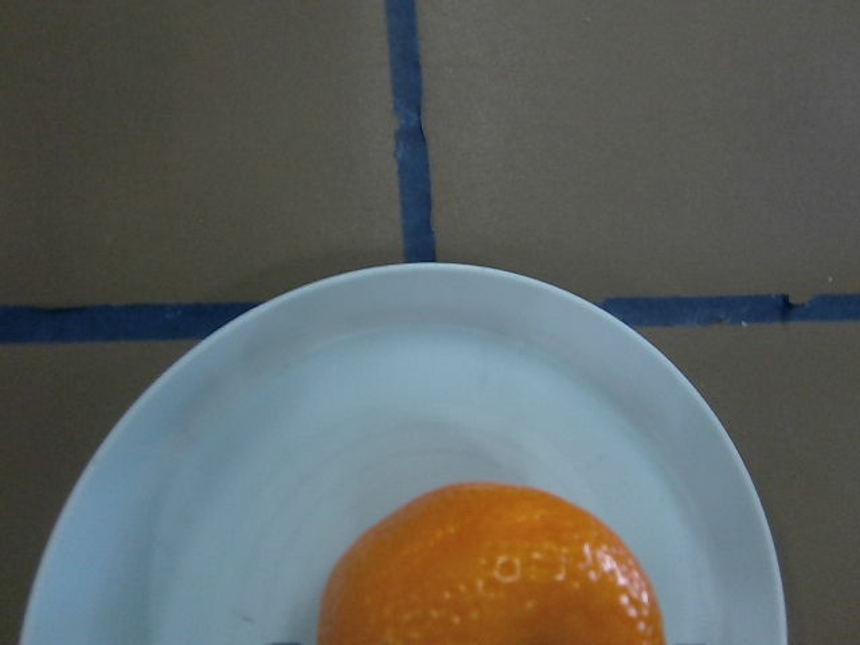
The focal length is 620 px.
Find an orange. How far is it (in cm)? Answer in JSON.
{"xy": [479, 563], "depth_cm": 13.9}
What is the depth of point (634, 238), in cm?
20.1
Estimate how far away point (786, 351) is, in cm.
20.7
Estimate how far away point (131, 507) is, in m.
0.15
